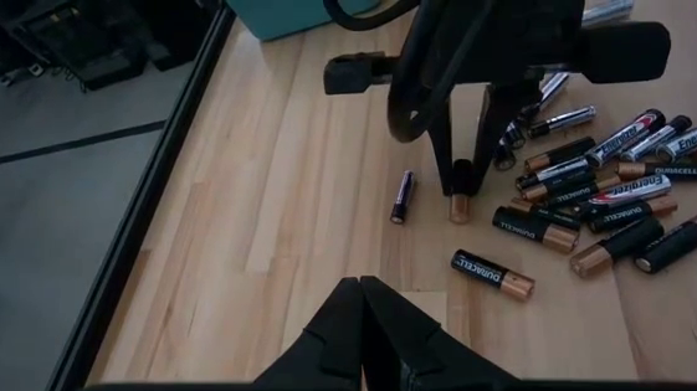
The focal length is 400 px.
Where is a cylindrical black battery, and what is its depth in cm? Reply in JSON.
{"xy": [408, 180], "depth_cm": 30.8}
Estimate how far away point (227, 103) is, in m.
0.474
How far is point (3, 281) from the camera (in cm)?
195.1
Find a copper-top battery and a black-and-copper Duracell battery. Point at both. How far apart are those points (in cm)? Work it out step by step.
Copper-top battery: pixel (532, 229), depth: about 24.8 cm
Black-and-copper Duracell battery: pixel (477, 267), depth: about 24.8 cm
Offset across the image: about 4.1 cm
Depth offset = 24.8 - 24.8 = 0.0 cm
Distance = sqrt(offset across the image^2 + depth offset^2) = sqrt(4.1^2 + 0.0^2) = 4.1 cm
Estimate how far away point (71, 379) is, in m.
0.330
